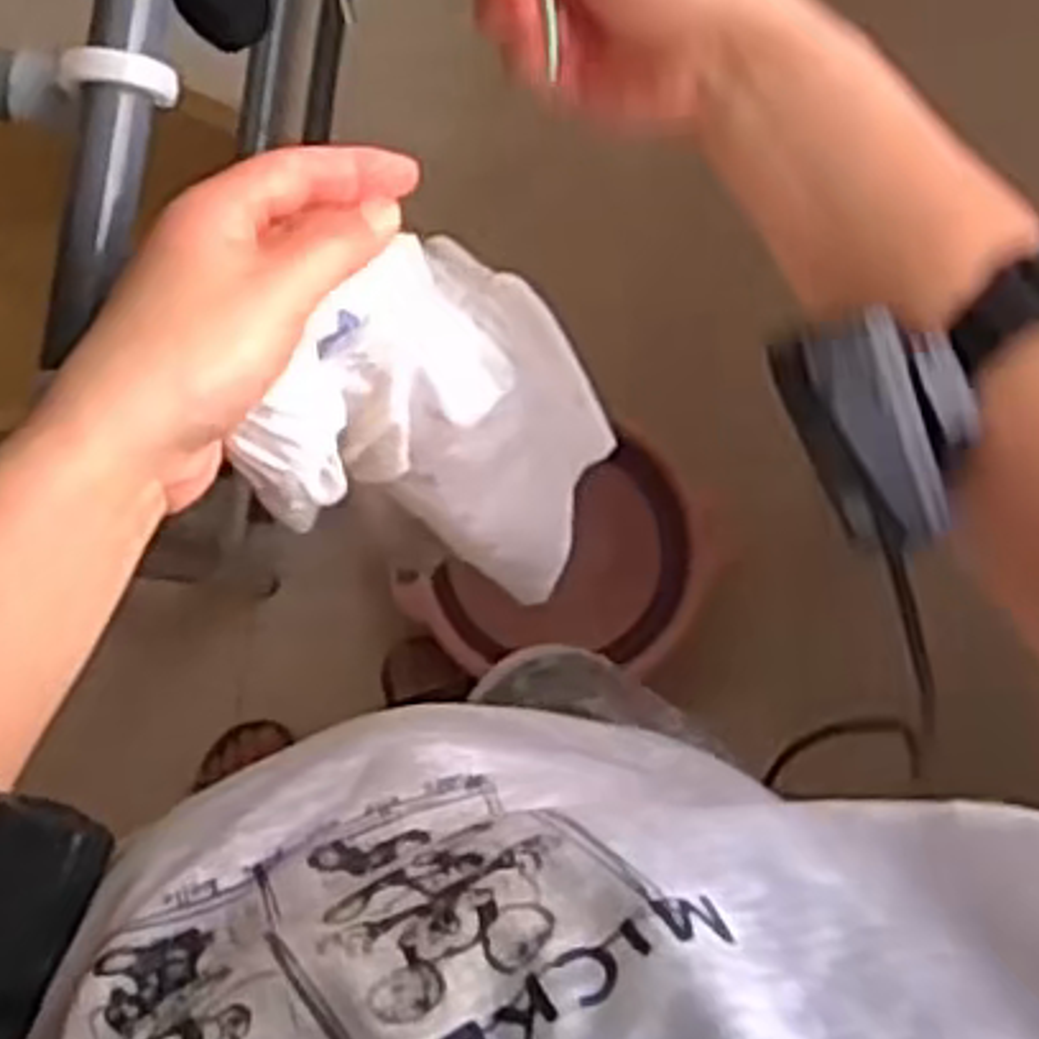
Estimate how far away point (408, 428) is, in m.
0.535
